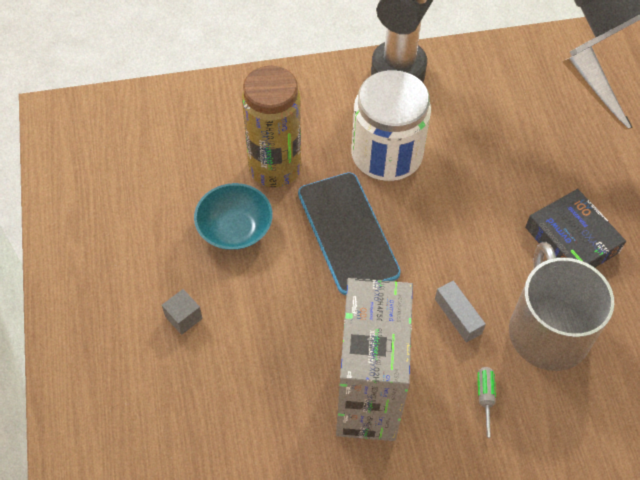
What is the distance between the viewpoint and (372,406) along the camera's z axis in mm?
832

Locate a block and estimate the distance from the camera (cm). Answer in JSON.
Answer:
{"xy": [459, 311], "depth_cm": 95.8}

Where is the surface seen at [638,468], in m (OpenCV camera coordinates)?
(0.316, 0.227, 0.897)

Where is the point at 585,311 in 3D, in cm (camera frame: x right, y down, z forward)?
(28.5, 7.7, 96.9)

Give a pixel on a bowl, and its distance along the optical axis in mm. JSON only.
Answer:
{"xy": [233, 216], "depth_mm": 1042}

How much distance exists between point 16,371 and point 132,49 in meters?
1.314

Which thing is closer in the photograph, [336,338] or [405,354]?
[405,354]

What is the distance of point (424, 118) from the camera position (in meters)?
1.004

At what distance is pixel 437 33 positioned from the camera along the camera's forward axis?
248.9cm

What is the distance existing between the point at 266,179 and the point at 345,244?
0.122m

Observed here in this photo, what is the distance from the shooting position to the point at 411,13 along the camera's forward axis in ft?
3.349

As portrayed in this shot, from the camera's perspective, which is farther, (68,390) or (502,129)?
(502,129)

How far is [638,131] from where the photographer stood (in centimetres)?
111.7

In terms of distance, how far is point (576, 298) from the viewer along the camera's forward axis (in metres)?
0.971

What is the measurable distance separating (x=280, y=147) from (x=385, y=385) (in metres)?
0.327

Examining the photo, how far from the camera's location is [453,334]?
0.971 m

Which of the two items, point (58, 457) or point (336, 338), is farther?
point (336, 338)

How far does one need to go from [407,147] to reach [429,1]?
0.174 meters

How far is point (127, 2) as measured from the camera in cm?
254.0
